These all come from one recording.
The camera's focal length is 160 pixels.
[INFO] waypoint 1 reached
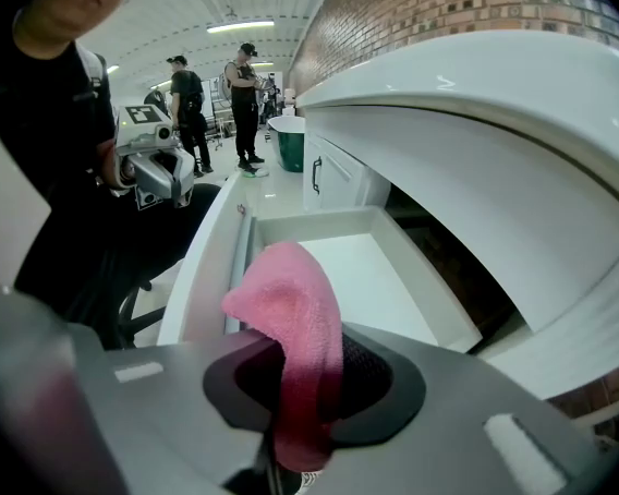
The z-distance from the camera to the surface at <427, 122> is 11 centimeters.
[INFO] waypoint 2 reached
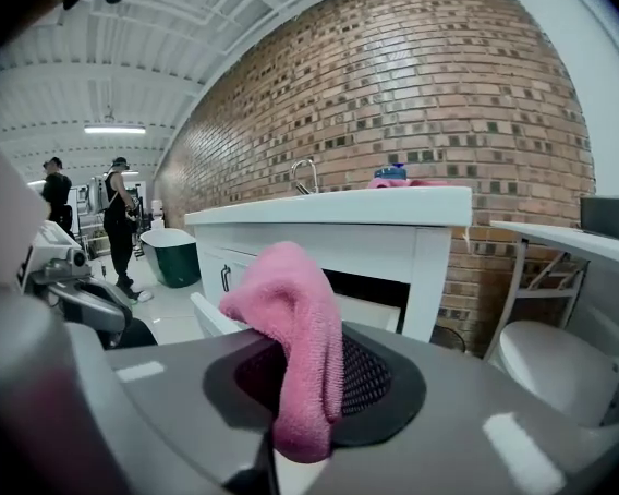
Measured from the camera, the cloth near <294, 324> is 7 centimeters away.
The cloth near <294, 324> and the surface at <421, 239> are 22 centimeters apart.
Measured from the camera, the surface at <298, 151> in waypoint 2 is 86 centimeters away.
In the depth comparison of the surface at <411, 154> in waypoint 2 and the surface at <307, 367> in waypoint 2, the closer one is the surface at <307, 367> in waypoint 2.
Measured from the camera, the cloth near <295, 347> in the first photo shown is 7 centimeters away.
